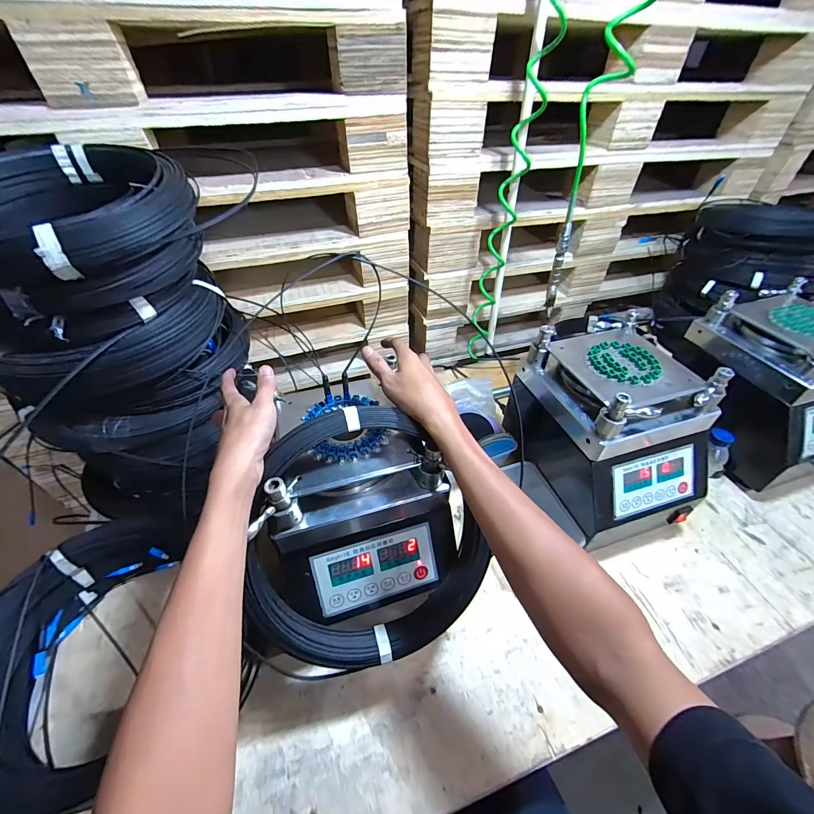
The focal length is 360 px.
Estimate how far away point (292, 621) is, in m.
0.394
